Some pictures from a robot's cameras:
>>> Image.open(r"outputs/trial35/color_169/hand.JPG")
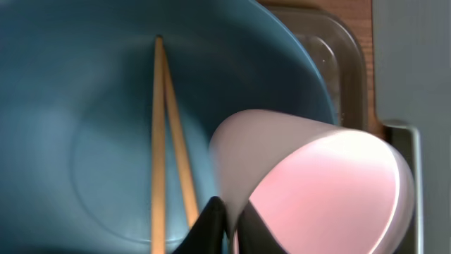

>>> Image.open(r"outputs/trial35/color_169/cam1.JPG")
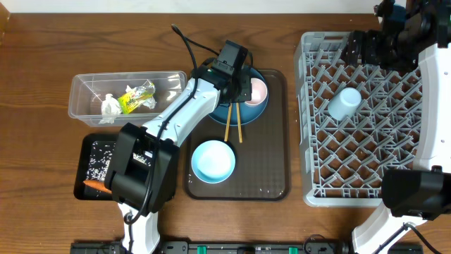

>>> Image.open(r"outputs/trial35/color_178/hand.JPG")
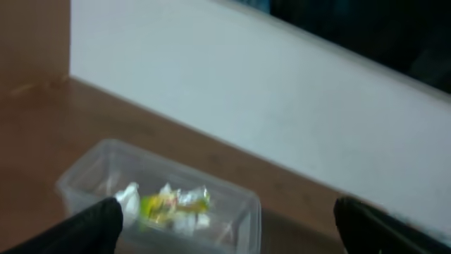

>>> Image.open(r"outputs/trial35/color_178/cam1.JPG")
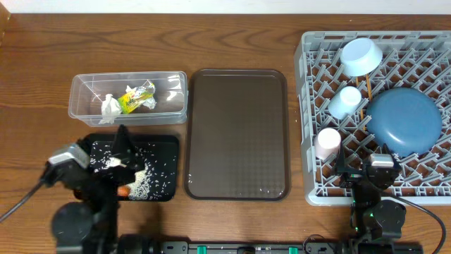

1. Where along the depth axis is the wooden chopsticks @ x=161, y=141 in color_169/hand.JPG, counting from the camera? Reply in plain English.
About 0.147 m.
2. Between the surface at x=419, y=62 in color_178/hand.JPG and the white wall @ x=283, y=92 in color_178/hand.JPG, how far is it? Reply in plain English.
It's about 0.344 m.
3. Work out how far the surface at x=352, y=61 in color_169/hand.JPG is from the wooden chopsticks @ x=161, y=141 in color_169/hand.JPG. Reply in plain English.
Roughly 0.160 m in a straight line.
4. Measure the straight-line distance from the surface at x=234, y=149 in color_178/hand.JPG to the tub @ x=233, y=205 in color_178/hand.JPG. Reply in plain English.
Just about 0.271 m.
